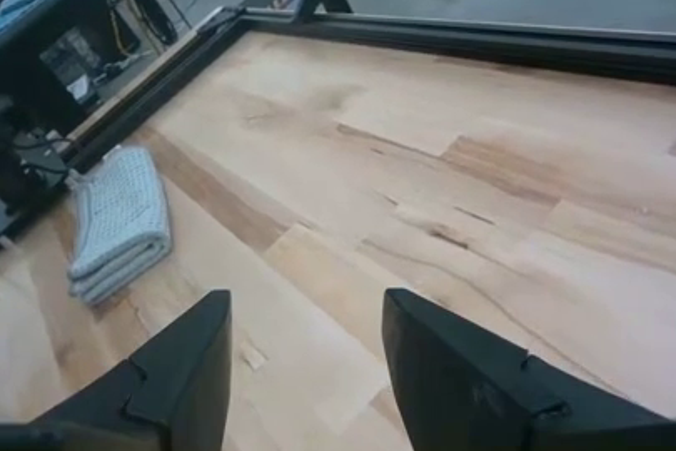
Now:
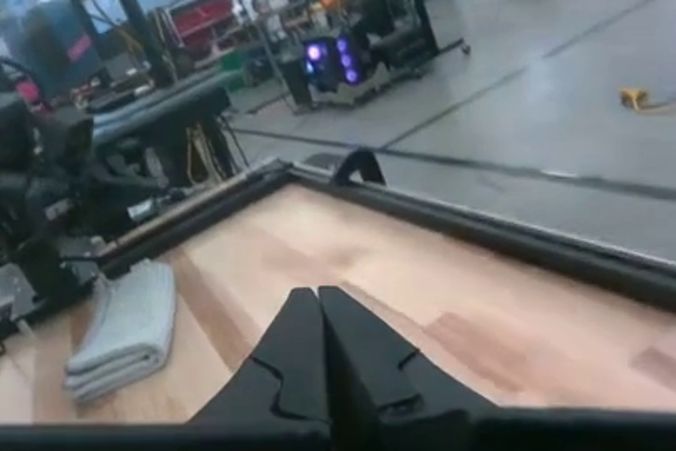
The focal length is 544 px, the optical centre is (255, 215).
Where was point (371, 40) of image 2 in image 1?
out of view
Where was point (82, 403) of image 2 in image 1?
[97, 305]
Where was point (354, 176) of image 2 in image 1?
[319, 9]
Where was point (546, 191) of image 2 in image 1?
out of view
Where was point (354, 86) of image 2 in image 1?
out of view
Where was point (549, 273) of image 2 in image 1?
[561, 73]
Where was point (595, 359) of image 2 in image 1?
[630, 154]
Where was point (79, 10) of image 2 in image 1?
out of view
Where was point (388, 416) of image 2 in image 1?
on the gripper
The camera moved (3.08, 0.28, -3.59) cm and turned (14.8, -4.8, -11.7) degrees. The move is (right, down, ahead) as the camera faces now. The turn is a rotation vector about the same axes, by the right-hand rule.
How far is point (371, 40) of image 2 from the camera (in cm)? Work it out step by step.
Match in image 1: out of view, so can't triangulate
Estimated depth: about 468.5 cm
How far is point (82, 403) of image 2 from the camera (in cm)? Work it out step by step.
Match in image 1: (97, 305)
Lens distortion: small
Without the rotation = (97, 305) rotated by (-14.8, 4.8, 11.7) degrees = (105, 422)
Shift in x = 105 - 82 = 23 px
Pixels from centre = 105 - 255 = -150 px
Depth = (focal length * move right - pixels from centre * move ahead) / shift = (544 * 3.08 - (-150) * (-3.59)) / 23 = (1675.52 - 538.5) / 23 = 1137.02 / 23 = 49.4 cm
